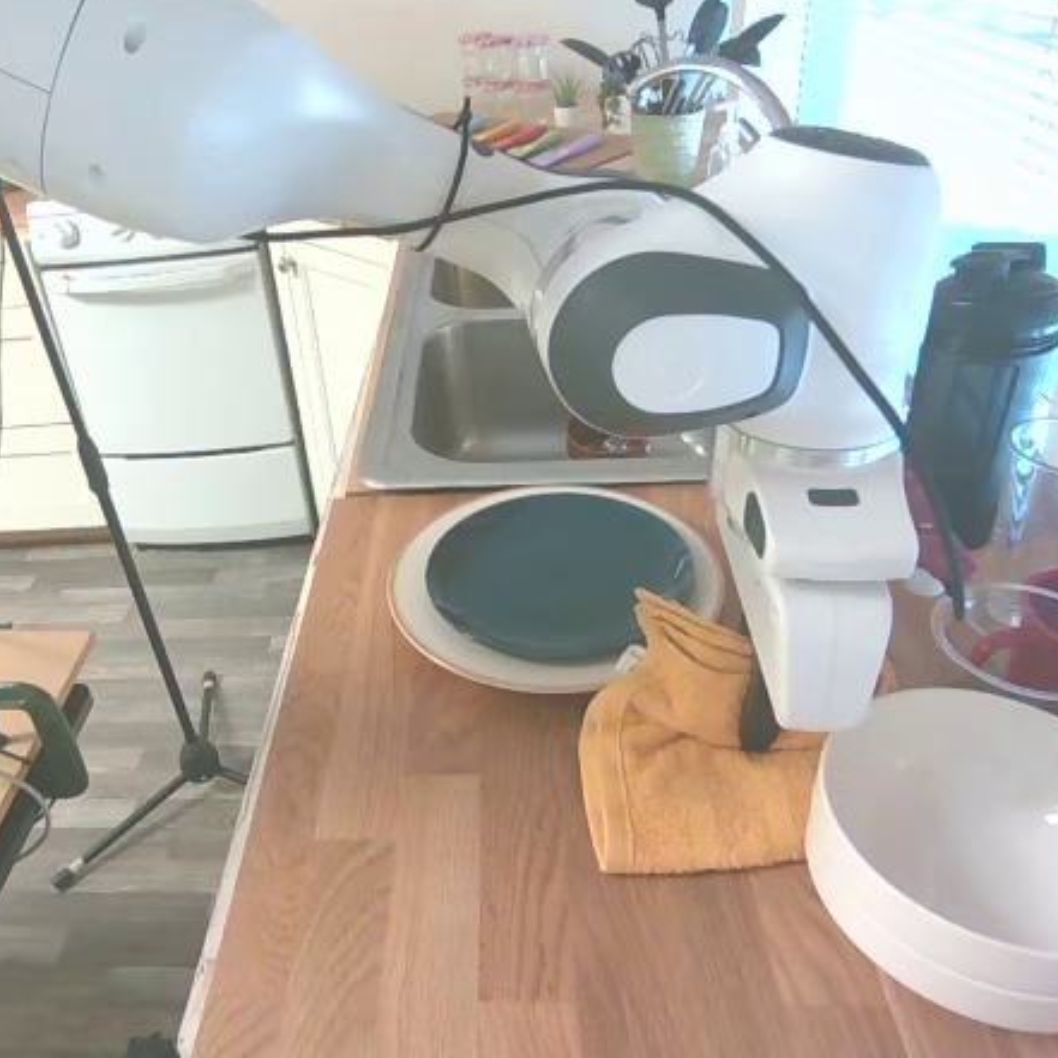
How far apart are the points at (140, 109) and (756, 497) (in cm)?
31.0
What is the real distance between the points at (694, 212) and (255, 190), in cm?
18.4
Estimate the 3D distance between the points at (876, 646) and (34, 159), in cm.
40.1
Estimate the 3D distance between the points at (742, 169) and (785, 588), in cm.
18.4
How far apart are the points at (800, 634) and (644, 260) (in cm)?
17.8
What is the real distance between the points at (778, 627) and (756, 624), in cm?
7.2
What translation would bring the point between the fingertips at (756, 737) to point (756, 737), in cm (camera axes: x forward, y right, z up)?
-1.2, -0.5, 0.3
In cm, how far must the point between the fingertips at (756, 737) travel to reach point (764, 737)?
1.3
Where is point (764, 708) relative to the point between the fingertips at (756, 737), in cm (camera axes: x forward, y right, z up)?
-2.9, -0.7, 2.4
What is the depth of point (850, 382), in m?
0.407
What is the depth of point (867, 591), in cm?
40.8
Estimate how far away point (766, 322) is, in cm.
38.0
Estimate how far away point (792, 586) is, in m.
0.414
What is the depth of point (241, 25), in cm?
34.9
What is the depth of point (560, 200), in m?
0.479
